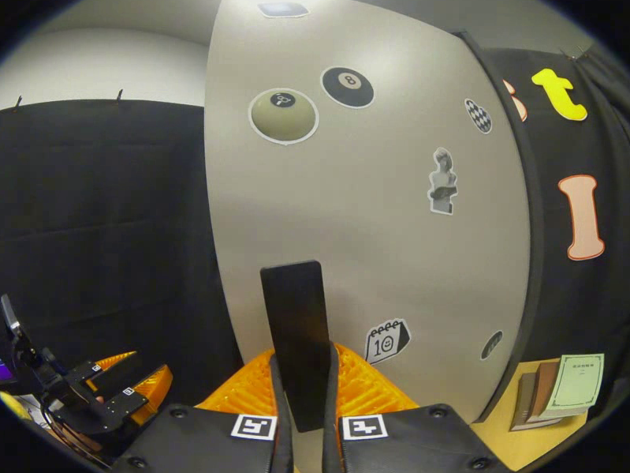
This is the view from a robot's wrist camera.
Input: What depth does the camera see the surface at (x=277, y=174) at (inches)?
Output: The camera is 5.8 inches from the surface at (x=277, y=174).
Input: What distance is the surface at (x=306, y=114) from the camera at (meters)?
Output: The depth is 0.148 meters.
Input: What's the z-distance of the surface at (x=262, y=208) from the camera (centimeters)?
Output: Depth: 14.7 centimeters.
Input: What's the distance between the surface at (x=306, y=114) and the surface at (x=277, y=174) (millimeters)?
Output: Best guess: 51 millimeters.
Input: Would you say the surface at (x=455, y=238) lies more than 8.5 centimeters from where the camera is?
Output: Yes
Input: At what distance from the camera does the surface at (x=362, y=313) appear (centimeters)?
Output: About 17.2 centimeters.
